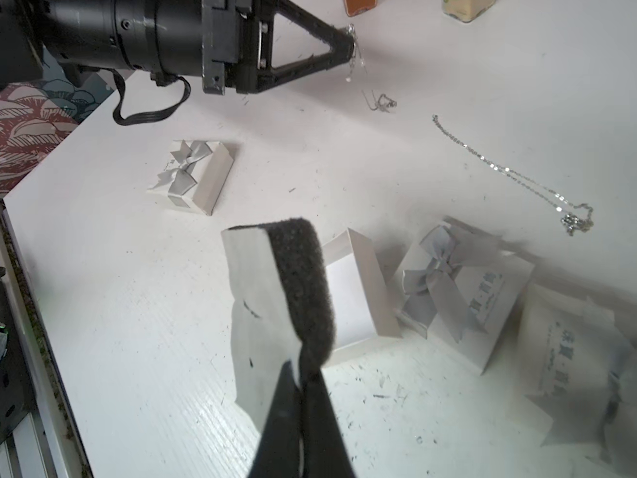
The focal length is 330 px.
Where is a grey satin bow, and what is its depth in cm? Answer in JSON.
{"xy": [191, 153], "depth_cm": 36.6}
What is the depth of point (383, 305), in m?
0.225
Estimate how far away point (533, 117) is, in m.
0.295
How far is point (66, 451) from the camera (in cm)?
29.6
